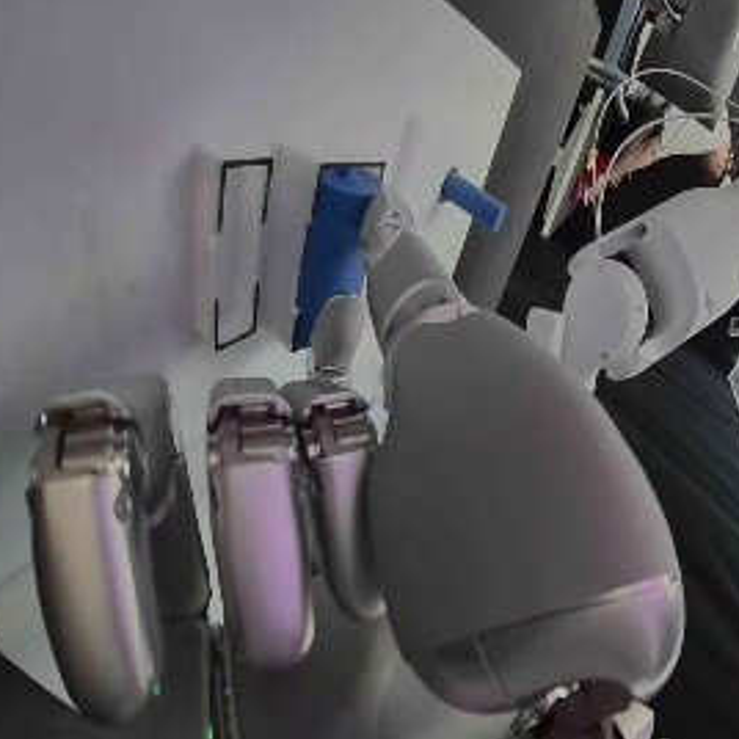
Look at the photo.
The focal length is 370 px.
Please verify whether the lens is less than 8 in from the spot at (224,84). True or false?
True.
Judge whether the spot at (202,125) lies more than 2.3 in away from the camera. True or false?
True.
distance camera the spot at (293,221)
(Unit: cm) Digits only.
13.4
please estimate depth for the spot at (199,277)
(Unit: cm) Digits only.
11.6
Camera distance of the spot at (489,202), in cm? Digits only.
20.2
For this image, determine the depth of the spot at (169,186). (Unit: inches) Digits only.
3.7
